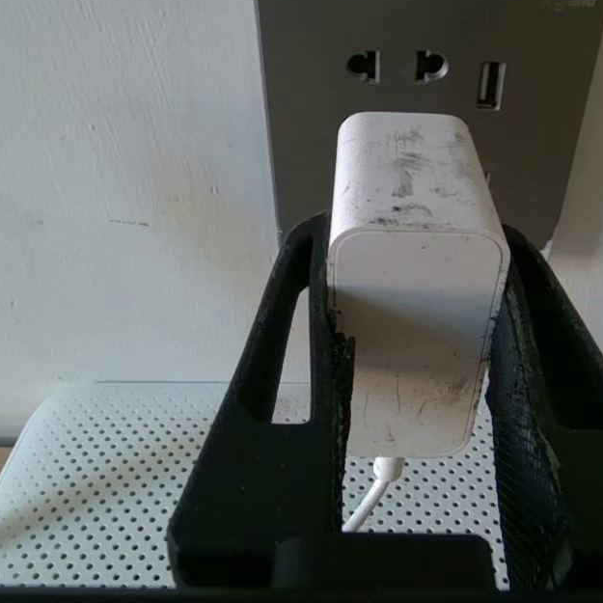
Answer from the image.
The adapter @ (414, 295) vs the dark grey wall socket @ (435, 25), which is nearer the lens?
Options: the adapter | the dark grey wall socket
the adapter
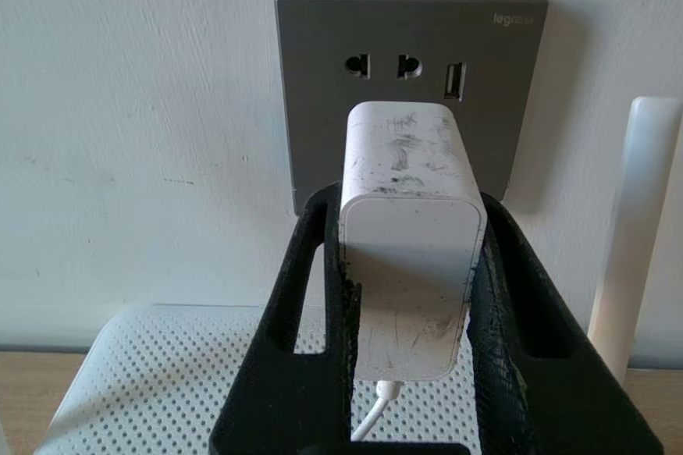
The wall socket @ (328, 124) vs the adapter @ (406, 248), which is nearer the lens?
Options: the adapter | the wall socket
the adapter
